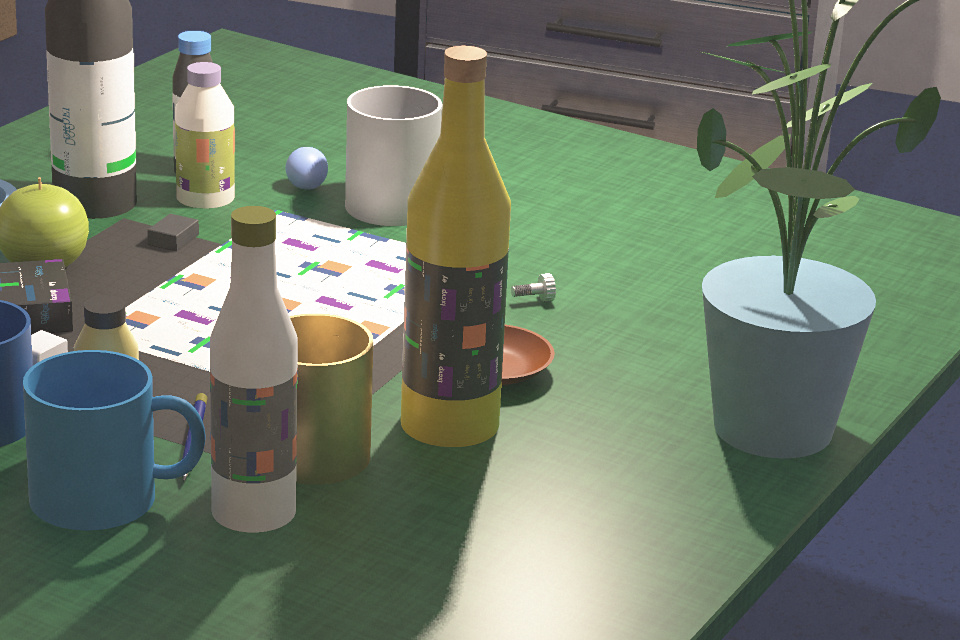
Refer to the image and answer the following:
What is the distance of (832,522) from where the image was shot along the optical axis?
2.827 m

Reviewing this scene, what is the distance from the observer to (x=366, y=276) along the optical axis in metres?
1.997

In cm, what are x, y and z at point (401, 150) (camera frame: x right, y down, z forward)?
(-7.0, -15.2, 206.3)

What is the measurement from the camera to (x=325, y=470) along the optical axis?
1.677 m

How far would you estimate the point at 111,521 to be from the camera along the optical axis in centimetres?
161.4

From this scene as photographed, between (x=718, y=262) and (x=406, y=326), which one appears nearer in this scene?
(x=406, y=326)

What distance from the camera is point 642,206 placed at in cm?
216.0

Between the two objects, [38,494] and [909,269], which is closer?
[38,494]

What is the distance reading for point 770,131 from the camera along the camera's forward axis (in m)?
3.136

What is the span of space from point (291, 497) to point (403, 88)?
0.603 metres

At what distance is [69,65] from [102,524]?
554 millimetres

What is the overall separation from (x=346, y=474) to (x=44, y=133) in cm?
72.1

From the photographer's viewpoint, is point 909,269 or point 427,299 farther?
point 909,269

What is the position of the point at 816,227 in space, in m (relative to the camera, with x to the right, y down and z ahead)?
(0.312, -0.086, 2.134)

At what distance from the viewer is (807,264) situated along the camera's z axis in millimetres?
1780

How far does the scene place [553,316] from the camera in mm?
1945

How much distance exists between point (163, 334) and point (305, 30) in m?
2.516
